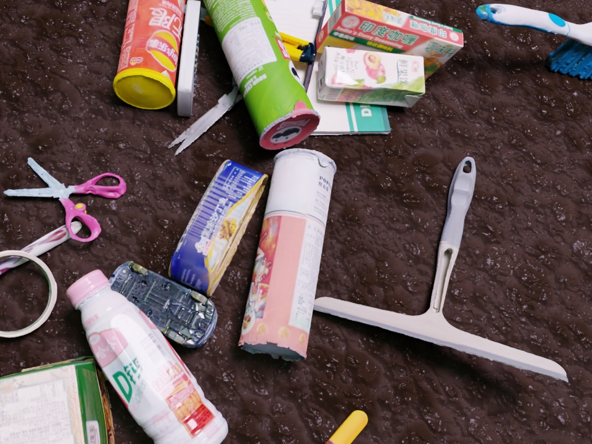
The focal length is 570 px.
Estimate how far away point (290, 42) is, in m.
0.705
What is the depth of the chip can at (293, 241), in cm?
59.6
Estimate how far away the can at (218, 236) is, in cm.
59.8
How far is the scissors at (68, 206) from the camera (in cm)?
62.5
